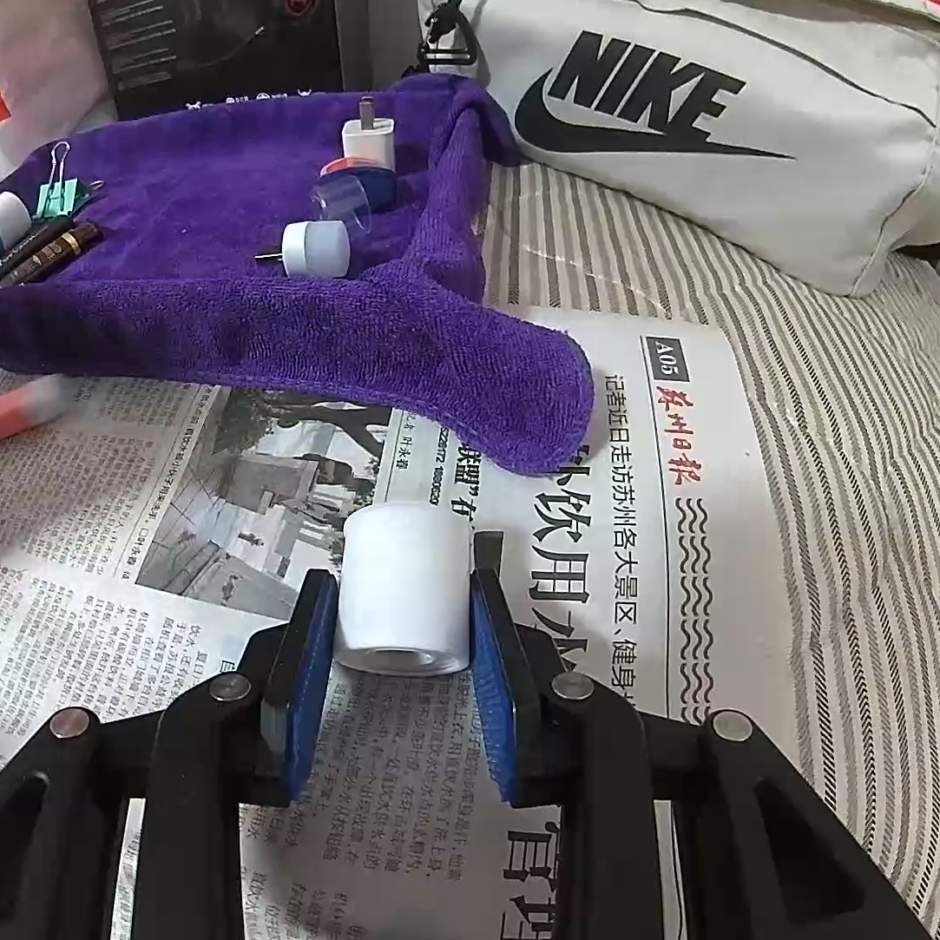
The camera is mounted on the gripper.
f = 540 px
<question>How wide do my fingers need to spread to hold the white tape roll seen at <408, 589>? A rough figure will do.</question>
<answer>1 in</answer>
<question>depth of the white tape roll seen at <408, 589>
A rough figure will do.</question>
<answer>4 in</answer>
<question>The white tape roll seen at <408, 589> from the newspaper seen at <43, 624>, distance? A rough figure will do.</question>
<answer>4 in</answer>
